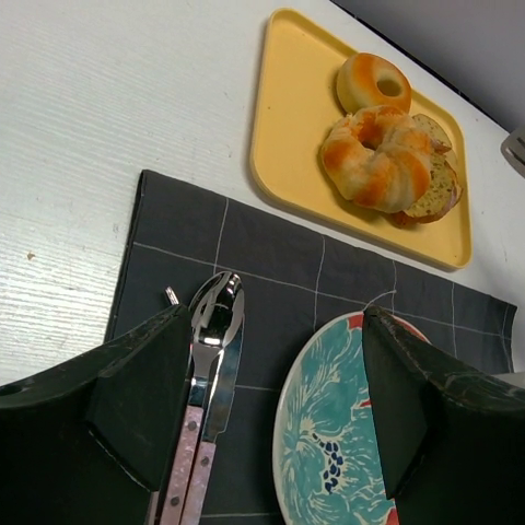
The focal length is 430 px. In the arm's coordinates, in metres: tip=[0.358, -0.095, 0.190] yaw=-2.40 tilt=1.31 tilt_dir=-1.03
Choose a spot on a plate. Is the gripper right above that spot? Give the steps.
Plate: at (326, 467)
Going straight down, the gripper lands at: (128, 367)
Gap right in the image: about 0.158 m
Gap up in the image: about -0.066 m
Image right, in the arm's axes = (cos(yaw), sin(yaw)) = (cos(-2.40), sin(-2.40)) = (-0.737, -0.675)
Image up, in the arm's axes = (-sin(yaw), cos(yaw)) = (0.675, -0.737)
Move = gap right * image right + gap up * image up = 0.158 * (-0.737, -0.675) + (-0.066) * (0.675, -0.737) = (-0.161, -0.058) m
New position = tip + move = (0.358, -0.095) + (-0.161, -0.058) = (0.197, -0.153) m
Distance to move = sqrt((-0.161)^2 + (-0.058)^2) = 0.171 m
Lined up (within 0.02 m)? 0.171 >= 0.02, so no
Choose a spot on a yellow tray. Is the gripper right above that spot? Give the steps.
Yellow tray: at (296, 112)
Going straight down, the gripper lands at: (128, 367)
Gap right in the image: about 0.125 m
Gap up in the image: about 0.257 m
Image right, in the arm's axes = (cos(yaw), sin(yaw)) = (cos(-2.40), sin(-2.40)) = (-0.737, -0.675)
Image up, in the arm's axes = (-sin(yaw), cos(yaw)) = (0.675, -0.737)
Move = gap right * image right + gap up * image up = 0.125 * (-0.737, -0.675) + 0.257 * (0.675, -0.737) = (0.081, -0.274) m
New position = tip + move = (0.358, -0.095) + (0.081, -0.274) = (0.439, -0.369) m
Distance to move = sqrt(0.081^2 + (-0.274)^2) = 0.286 m
Lined up (within 0.02 m)? 0.286 >= 0.02, so no
